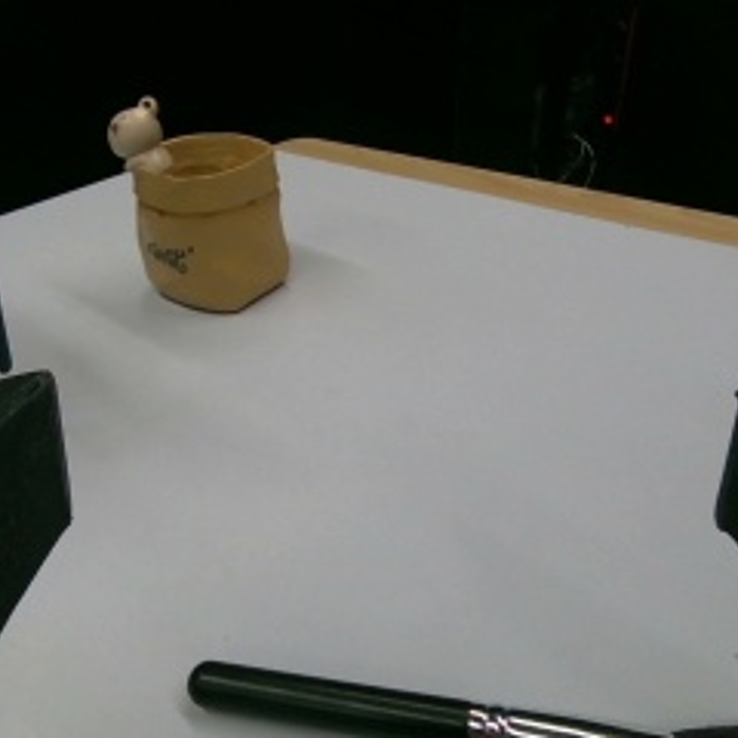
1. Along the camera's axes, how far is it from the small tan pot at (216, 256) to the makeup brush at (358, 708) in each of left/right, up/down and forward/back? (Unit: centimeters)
Right by 6.5 centimetres / down by 14.0 centimetres / back by 17.9 centimetres
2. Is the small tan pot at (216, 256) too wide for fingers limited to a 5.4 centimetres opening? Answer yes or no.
Yes
